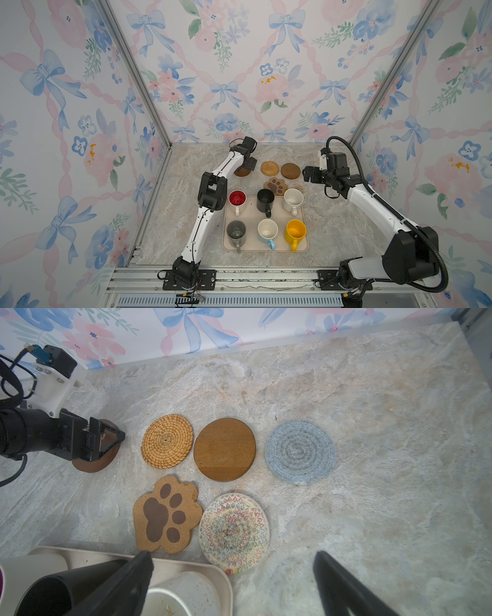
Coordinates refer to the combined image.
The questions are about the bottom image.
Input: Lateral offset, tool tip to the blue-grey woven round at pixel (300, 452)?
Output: 11.0 cm to the right
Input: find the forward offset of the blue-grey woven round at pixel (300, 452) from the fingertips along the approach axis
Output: 18.8 cm
